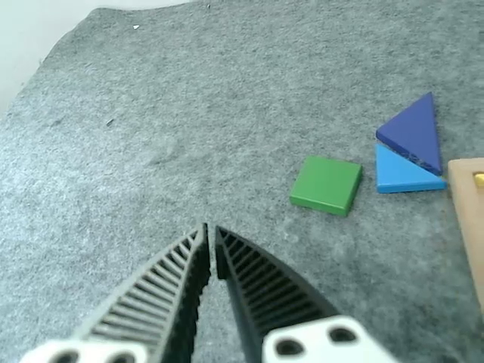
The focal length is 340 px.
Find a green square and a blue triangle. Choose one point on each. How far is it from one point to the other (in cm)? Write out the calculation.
Green square: pixel (327, 184), depth: about 20.5 cm
Blue triangle: pixel (404, 172), depth: about 20.1 cm
Difference in the image plane: about 4.4 cm
Depth difference = 20.5 - 20.1 = 0.4 cm
Total distance = sqrt(difference in the image plane^2 + depth difference^2) = sqrt(4.4^2 + 0.4^2) = 4.4 cm
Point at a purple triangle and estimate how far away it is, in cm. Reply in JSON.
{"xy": [415, 131], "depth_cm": 21.5}
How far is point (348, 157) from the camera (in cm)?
21.8
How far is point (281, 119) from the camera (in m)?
0.255
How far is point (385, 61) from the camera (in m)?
0.270
